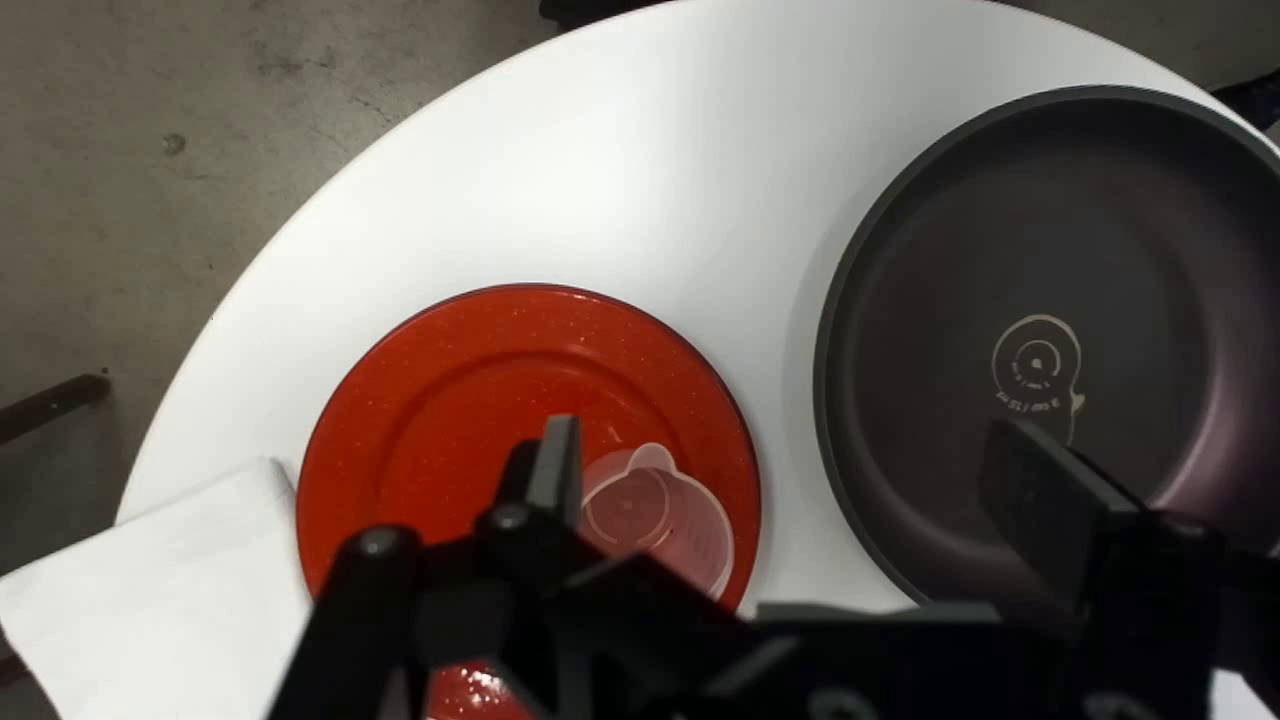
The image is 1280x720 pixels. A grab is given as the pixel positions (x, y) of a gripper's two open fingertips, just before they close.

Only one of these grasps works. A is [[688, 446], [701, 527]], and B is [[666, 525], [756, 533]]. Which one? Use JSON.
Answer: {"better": "B", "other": "finger_hits_object"}

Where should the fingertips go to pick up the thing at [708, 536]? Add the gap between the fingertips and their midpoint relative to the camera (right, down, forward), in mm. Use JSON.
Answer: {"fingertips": [[662, 513], [754, 513]], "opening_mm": 48, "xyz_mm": [35, 80, 382]}

